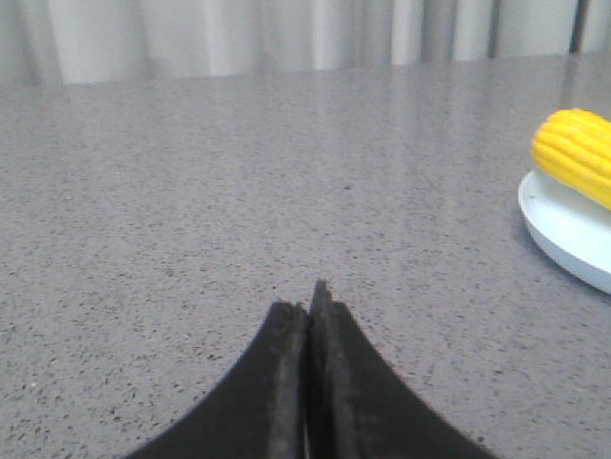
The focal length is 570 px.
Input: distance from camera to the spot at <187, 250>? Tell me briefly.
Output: Maybe 367mm.
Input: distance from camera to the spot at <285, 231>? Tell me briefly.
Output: Maybe 383mm.
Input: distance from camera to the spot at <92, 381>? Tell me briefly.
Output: Maybe 271mm.
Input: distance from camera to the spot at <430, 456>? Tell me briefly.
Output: Maybe 68mm.
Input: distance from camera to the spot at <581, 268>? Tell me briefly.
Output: Maybe 312mm.
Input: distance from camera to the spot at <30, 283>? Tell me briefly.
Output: Maybe 341mm.
